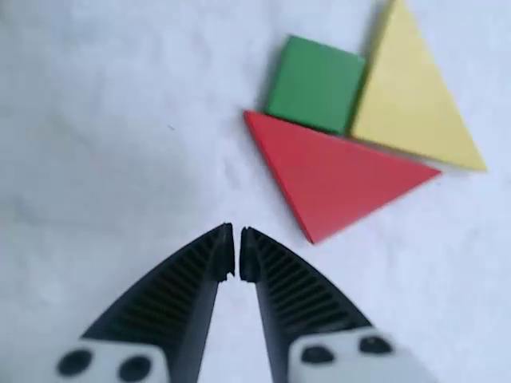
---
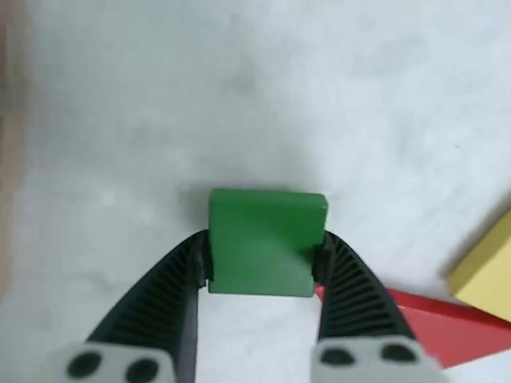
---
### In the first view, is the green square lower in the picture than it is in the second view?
no

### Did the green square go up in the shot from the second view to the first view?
yes

